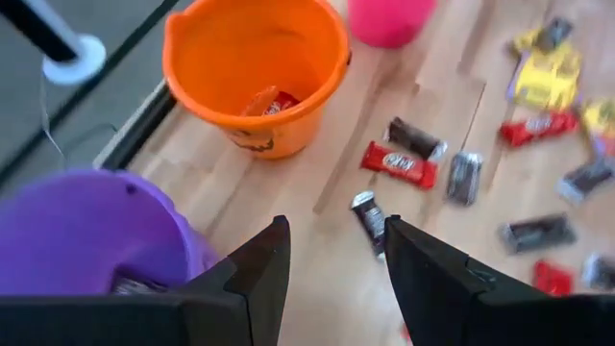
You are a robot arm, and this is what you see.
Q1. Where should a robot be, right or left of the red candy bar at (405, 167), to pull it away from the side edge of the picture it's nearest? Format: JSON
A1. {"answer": "left"}

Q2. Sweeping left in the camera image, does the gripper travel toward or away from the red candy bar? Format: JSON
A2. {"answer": "away from"}

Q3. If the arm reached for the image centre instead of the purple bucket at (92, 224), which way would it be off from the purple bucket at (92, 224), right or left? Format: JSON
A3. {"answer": "right"}

